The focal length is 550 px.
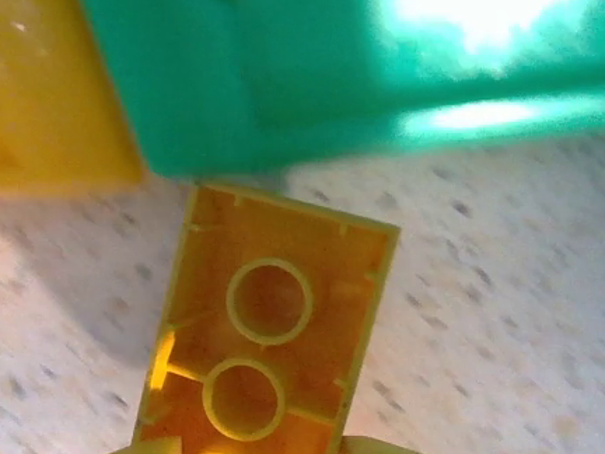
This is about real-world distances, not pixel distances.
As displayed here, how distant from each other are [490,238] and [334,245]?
0.036 meters

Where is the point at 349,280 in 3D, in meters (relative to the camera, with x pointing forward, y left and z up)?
(0.088, -0.007, -0.009)

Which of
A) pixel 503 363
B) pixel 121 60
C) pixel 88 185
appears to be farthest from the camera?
pixel 503 363

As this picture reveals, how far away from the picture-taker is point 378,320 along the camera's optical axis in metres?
0.107

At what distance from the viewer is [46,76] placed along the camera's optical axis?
0.069 m

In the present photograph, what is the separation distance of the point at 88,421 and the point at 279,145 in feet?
0.240

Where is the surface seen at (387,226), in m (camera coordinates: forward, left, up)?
(0.081, -0.012, 0.000)

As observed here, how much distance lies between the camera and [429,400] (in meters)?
0.106

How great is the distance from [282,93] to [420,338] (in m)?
0.057

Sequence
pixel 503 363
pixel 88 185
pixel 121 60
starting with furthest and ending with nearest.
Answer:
pixel 503 363 → pixel 88 185 → pixel 121 60

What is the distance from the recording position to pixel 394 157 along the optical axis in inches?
4.24

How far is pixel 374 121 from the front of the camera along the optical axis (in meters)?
0.076

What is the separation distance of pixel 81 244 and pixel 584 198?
9.8 cm

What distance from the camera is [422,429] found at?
0.106 m

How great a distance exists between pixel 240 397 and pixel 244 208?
31 millimetres

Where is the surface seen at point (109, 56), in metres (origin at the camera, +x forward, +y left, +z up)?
(0.064, 0.023, 0.020)

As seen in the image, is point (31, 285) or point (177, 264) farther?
point (31, 285)

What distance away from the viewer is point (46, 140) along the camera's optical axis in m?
0.077

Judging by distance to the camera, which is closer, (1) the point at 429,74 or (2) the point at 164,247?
(1) the point at 429,74

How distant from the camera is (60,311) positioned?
10.9cm

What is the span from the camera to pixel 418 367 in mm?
106

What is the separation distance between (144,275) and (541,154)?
79mm

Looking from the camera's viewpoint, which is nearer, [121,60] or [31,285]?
[121,60]
